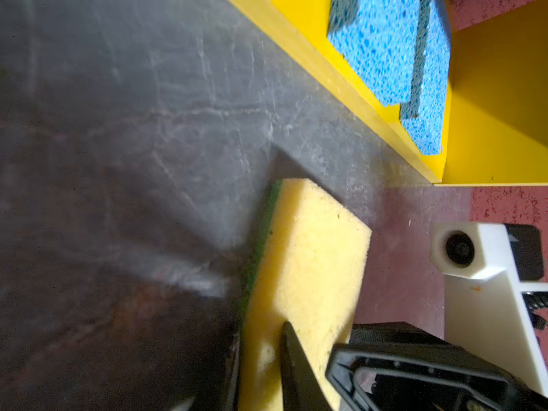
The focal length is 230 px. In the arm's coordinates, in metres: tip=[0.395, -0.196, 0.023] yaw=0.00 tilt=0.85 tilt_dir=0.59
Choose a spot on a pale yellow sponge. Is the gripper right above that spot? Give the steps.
Pale yellow sponge: at (309, 271)
Spot straight below the gripper: (261, 334)
Gap right in the picture ≈ 0.019 m
Gap up in the picture ≈ 0.023 m
Picture right, in the arm's axes = (cos(yaw), sin(yaw)) = (cos(0.00), sin(0.00)) = (1.000, 0.000)
Picture up, in the arm's axes = (-sin(yaw), cos(yaw)) = (0.000, 1.000)
Move = gap right · picture right + gap up · picture up = 0.019 · (1.000, 0.000) + 0.023 · (0.000, 1.000) = (0.019, 0.023) m
Target = tip + move = (0.395, -0.196) + (0.019, 0.023) = (0.414, -0.173) m
Distance to move = √(0.019² + 0.023²) = 0.030 m
Lined up (within 0.02 m)? 0.030 ≥ 0.02, so no
